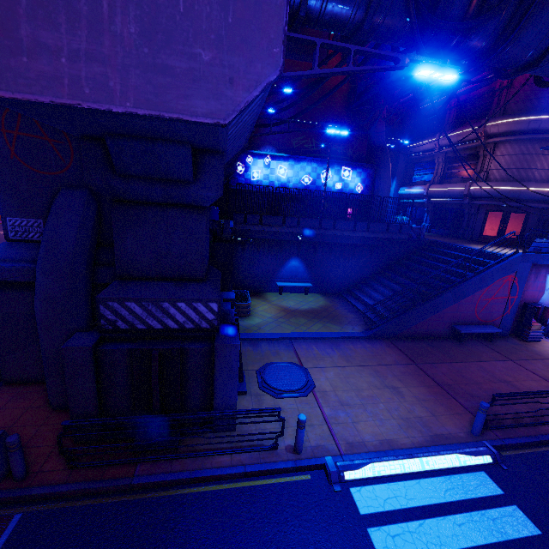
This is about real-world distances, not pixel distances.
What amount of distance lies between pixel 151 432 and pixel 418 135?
35884 millimetres

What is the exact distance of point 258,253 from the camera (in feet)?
59.5

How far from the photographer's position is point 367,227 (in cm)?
1912

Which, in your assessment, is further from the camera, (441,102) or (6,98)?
(441,102)

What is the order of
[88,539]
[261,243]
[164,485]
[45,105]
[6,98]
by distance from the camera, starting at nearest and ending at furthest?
[6,98] < [45,105] < [88,539] < [164,485] < [261,243]

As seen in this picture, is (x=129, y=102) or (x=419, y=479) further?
(x=419, y=479)

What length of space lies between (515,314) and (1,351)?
2239cm

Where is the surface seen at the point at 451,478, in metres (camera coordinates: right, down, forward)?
(4.49, 5.16, 6.96)

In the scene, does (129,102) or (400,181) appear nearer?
(129,102)

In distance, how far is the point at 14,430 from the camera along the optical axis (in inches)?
279

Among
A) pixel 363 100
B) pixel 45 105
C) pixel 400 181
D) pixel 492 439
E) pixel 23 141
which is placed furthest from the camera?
pixel 400 181

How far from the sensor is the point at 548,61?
7363 millimetres

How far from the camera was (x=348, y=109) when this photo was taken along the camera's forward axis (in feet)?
74.9

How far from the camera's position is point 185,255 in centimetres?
696

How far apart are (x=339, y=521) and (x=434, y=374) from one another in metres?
7.41

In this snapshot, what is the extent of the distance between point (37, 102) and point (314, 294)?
1736 centimetres

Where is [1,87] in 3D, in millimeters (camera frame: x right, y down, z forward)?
(-3184, -2174, 3199)

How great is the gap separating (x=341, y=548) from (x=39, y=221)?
1101cm

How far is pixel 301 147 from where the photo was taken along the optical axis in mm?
23625

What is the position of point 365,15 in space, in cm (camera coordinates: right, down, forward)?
(205, -580, 616)

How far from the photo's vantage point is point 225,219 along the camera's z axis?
11875 mm

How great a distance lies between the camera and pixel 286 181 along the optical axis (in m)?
23.5

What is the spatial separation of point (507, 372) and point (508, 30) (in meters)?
12.0
